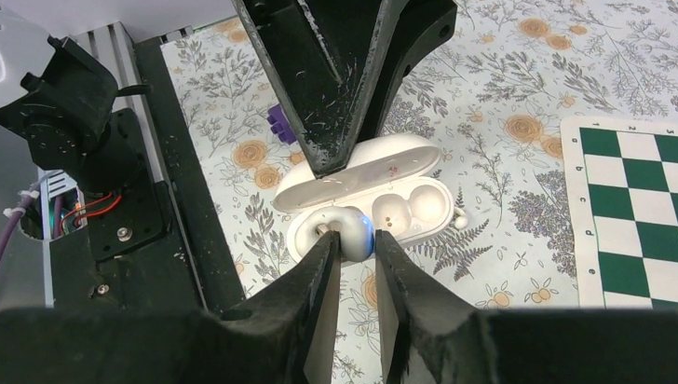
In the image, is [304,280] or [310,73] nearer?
[304,280]

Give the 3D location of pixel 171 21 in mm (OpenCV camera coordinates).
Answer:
(-270, -276, 661)

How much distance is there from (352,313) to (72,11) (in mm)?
596

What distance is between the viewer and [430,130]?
1.453ft

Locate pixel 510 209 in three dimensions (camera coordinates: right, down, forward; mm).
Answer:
(166, 17, 380)

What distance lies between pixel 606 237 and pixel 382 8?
0.325m

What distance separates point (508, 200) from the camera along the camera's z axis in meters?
0.385

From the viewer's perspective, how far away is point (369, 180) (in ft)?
0.488

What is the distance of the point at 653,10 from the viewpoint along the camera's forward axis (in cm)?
51.3

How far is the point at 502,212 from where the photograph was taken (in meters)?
0.379

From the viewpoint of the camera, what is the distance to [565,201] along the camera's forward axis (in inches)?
14.84

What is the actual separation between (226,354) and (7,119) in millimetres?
387

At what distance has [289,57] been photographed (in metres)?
0.155

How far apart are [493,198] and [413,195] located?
264 mm

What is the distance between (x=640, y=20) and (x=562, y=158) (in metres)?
0.272

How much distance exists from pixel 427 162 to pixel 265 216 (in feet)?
0.918

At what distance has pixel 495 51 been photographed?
0.503m

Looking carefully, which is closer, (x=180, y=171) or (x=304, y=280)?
(x=304, y=280)

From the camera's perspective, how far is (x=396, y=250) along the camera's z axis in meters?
0.117

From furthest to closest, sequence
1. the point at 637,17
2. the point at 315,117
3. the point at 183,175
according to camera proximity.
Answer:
the point at 637,17 → the point at 183,175 → the point at 315,117

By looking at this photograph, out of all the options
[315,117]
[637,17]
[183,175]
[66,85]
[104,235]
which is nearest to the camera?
[315,117]

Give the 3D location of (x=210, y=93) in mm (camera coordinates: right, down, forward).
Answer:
(-161, -124, 516)

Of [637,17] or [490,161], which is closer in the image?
[490,161]
